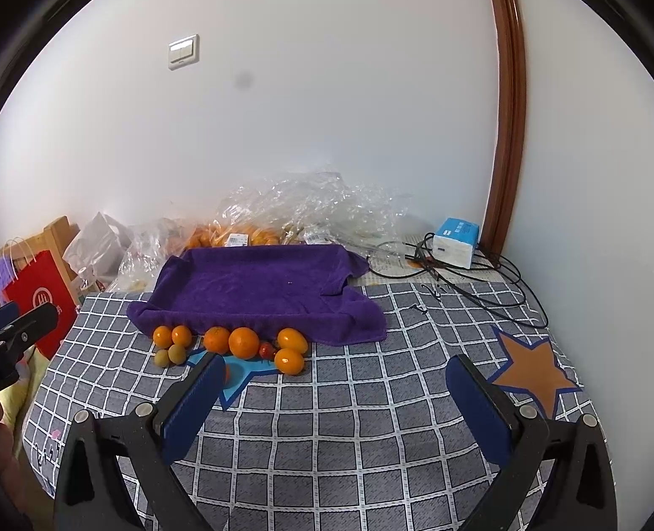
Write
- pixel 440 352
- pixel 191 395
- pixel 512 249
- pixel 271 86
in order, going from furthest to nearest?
1. pixel 512 249
2. pixel 271 86
3. pixel 440 352
4. pixel 191 395

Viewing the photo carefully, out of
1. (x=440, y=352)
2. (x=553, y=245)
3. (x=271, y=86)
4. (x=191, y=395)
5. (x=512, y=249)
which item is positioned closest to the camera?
(x=191, y=395)

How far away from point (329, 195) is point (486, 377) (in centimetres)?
46.9

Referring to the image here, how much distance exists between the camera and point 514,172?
0.48m

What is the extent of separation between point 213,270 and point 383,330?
0.35 m

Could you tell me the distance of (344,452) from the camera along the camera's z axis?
0.669 ft

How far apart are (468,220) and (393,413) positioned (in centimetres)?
56.9

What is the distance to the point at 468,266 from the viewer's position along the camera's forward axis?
48.1cm

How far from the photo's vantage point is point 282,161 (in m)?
0.57

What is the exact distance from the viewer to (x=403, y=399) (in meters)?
0.26

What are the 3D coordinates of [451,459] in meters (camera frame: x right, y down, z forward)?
(0.123, 0.191, 0.182)

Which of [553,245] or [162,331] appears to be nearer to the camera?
[162,331]

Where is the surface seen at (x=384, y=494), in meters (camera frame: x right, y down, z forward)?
(0.050, 0.207, 0.163)

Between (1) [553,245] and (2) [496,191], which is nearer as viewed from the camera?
(1) [553,245]

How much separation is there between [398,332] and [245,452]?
0.824 feet

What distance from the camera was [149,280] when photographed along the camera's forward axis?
46.0 cm

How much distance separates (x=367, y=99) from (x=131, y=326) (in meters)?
0.66

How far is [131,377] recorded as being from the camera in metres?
0.26

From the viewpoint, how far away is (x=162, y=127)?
1.689 feet

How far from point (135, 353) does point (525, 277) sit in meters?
0.79

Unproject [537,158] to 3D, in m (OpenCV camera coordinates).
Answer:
(0.468, -0.250, 0.402)

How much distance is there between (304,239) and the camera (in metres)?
0.53

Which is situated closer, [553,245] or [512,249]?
[553,245]
